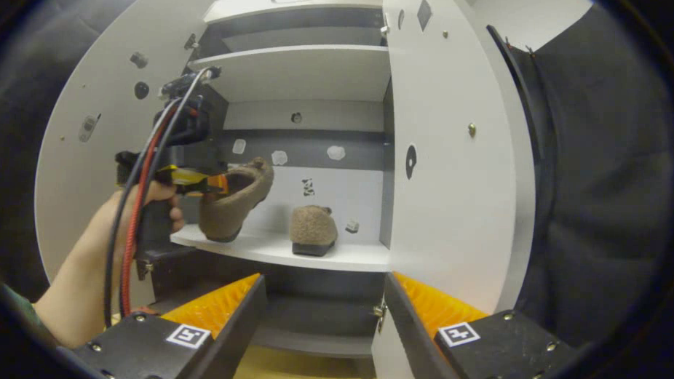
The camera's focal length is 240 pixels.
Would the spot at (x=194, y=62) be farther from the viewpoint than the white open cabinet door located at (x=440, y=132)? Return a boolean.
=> true
